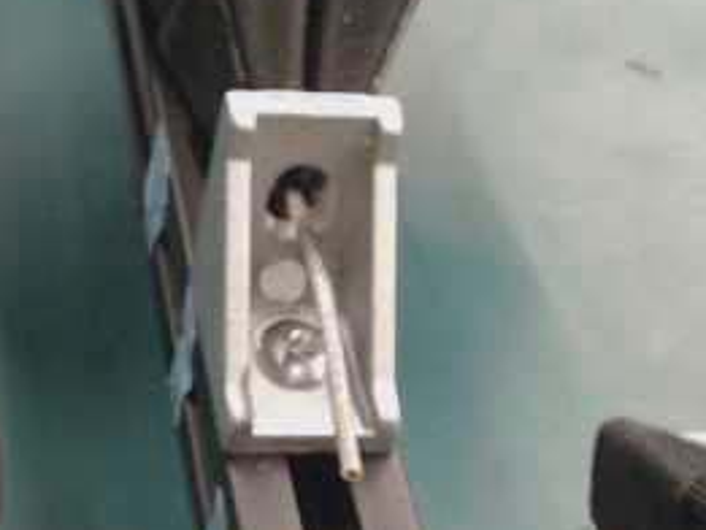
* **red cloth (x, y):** Red cloth not found
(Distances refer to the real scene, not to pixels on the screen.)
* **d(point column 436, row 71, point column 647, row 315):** 0.066 meters
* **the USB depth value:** Not in view
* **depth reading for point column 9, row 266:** 0.249 meters
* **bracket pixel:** column 307, row 258
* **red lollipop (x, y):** Not found
